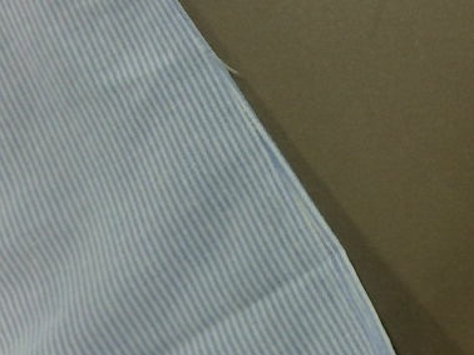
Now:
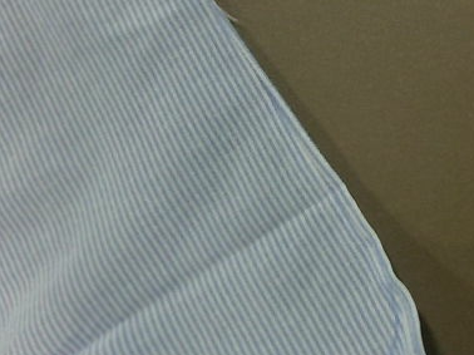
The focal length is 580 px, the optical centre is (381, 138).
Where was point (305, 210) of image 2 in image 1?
[304, 274]
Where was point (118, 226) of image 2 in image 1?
[108, 287]
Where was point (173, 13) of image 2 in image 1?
[171, 63]
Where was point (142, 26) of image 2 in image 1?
[138, 77]
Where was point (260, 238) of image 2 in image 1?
[256, 303]
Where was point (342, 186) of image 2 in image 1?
[342, 251]
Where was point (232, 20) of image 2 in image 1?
[232, 72]
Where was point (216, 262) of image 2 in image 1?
[209, 327]
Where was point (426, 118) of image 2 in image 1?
[432, 179]
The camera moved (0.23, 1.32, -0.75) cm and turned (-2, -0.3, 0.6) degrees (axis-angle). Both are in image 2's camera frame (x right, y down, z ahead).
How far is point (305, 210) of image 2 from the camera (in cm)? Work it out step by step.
In image 1: (304, 274)
Lens distortion: small
Without the rotation = (304, 274) rotated by (2, 0.3, -0.6) degrees = (309, 253)
Disparity in y = 253 − 210 = 43 px
Pixels from centre = 253 − 138 = 115 px
Depth = (focal length × move down − pixels from centre × move ahead) ÷ disparity = (580 × 1.32 − 115 × (-0.75)) ÷ 43 = (765.6 − (-86.25)) ÷ 43 = 851.85 ÷ 43 = 19.8 cm
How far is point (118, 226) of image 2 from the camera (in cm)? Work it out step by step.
In image 1: (108, 287)
Lens distortion: small
Without the rotation = (108, 287) rotated by (2, 0.3, -0.6) degrees = (115, 268)
Disparity in y = 268 − 226 = 42 px
Pixels from centre = 268 − 138 = 130 px
Depth = (focal length × move down − pixels from centre × move ahead) ÷ disparity = (580 × 1.32 − 130 × (-0.75)) ÷ 42 = (765.6 − (-97.5)) ÷ 42 = 863.1 ÷ 42 = 20.6 cm
